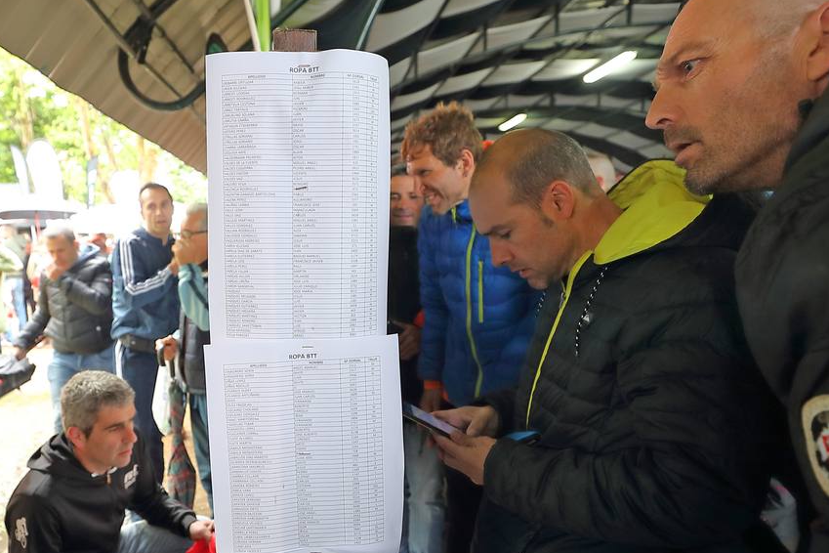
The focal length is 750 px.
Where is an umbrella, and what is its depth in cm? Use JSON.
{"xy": [179, 449], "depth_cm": 315.7}
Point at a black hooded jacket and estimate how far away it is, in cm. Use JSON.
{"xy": [629, 419], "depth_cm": 114.6}
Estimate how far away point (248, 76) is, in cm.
98.7
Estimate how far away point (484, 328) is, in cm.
217.7
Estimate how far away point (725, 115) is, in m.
1.035
